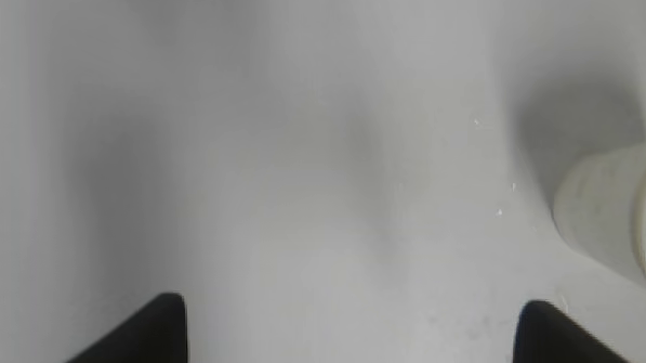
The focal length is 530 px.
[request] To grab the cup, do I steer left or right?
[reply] Right
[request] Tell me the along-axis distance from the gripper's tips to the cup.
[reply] 0.078 metres
